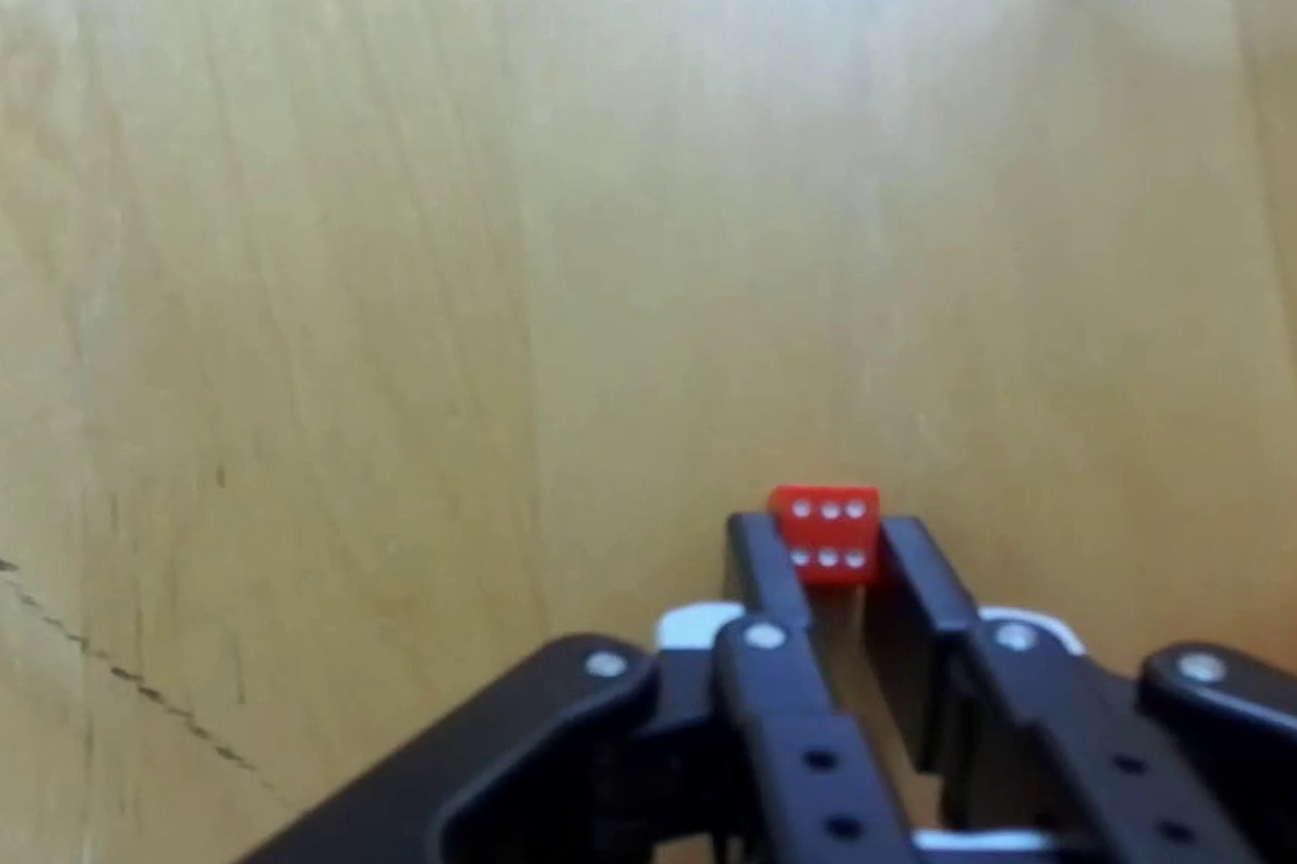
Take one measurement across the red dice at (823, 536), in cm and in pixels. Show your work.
True size ≈ 1.6 cm
Edge pixels: (823, 487), (823, 586)
Size in the image = 586 - 487 = 99 px
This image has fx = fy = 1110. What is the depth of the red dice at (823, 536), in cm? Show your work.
Depth = focal length · true size / size in the image = 1110 · 1.6 / 99 = 17.9 cm
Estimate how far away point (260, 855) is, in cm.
9.1
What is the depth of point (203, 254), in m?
0.194
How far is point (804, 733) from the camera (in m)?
0.101
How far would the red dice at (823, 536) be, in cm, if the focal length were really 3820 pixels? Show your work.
Depth = focal length · true size / size in the image = 3820 · 1.6 / 99 = 61.7 cm
